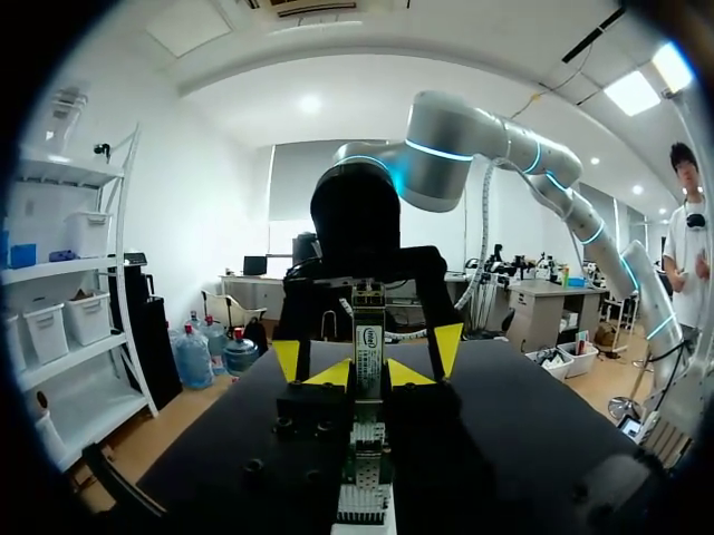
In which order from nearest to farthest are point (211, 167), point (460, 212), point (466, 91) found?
point (466, 91), point (211, 167), point (460, 212)

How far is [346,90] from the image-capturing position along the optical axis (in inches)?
69.55

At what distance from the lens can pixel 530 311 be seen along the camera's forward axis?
156.6 centimetres

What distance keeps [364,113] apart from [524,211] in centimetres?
253.2

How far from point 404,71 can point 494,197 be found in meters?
2.075

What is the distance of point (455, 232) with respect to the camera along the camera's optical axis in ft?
9.591

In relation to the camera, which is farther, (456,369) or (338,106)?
(338,106)

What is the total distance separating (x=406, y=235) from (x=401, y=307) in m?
0.908

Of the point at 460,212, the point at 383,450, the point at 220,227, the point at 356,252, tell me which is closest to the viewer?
the point at 383,450

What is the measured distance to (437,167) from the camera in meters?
0.267

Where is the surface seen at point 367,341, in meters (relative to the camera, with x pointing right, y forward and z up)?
(0.000, 0.097, -0.029)

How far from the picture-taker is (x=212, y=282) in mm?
2247

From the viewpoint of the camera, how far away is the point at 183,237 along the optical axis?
5.725ft

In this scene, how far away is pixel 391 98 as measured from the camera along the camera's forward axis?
189.8 centimetres

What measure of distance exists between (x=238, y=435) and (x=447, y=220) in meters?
3.099

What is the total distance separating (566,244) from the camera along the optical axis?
227.8cm

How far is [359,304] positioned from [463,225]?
3154 mm

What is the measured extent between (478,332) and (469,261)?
987 millimetres

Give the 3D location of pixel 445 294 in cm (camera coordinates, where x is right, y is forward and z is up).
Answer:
(5.7, 16.4, -1.6)

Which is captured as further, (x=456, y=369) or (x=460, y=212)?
(x=460, y=212)

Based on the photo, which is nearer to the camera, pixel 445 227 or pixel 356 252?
pixel 356 252

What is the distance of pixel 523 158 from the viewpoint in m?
0.292

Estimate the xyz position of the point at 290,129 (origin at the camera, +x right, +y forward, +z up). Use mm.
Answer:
(-996, 2501, 1839)
